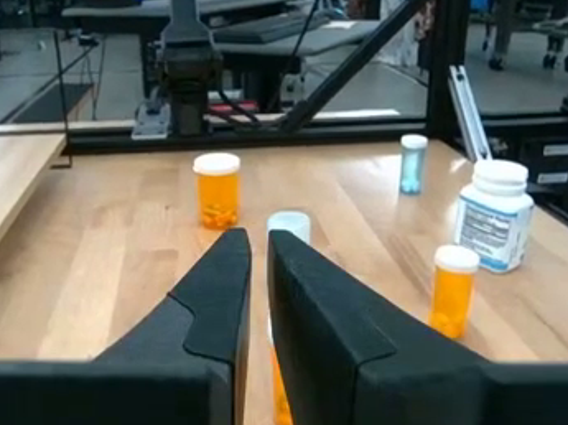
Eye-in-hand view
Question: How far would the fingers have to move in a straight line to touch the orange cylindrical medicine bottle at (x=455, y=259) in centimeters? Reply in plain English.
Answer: Distance is 27.7 centimetres.

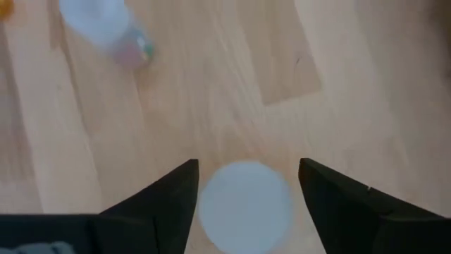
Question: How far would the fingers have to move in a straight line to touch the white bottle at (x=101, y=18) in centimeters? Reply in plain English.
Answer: Distance is 11.1 centimetres.

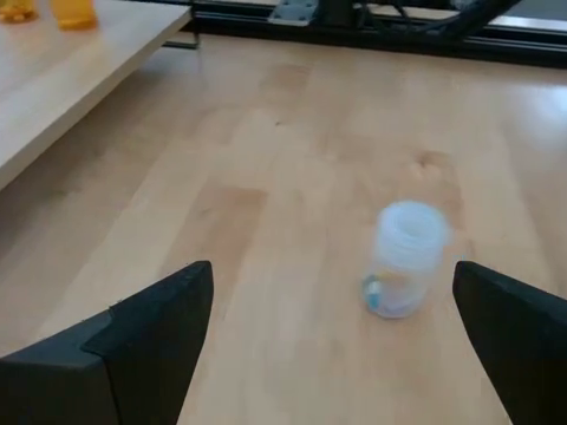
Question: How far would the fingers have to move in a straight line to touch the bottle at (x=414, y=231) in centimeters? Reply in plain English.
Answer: Distance is 8.1 centimetres.

